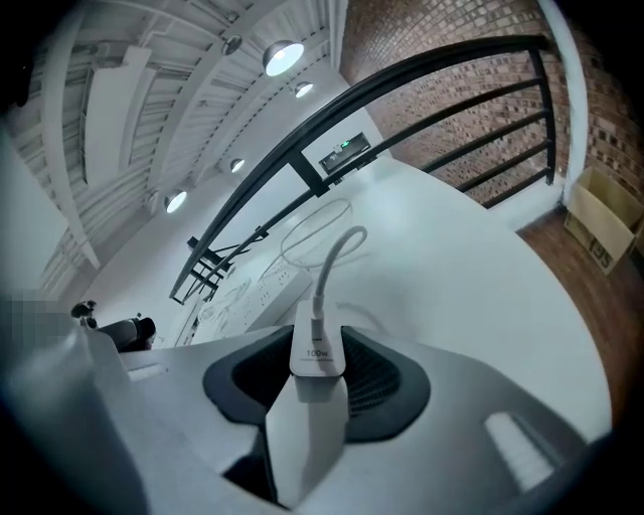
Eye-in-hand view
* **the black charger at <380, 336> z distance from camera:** No black charger in view
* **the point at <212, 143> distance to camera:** 3.117 metres
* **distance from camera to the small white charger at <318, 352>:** 0.087 metres
